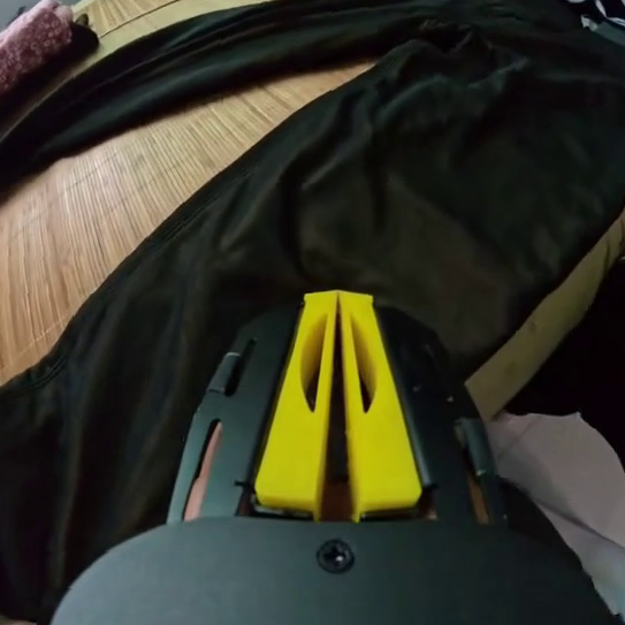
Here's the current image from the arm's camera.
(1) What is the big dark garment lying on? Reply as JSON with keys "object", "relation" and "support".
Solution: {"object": "dark garment", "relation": "on", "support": "woven bamboo-style mat"}
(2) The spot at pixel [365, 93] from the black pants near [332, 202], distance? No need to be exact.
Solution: 5 in
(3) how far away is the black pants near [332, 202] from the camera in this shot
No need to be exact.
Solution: 8 in
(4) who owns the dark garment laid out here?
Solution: Can't tell who owns it from a photo.
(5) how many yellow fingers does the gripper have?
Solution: The gripper has two yellow fingers.
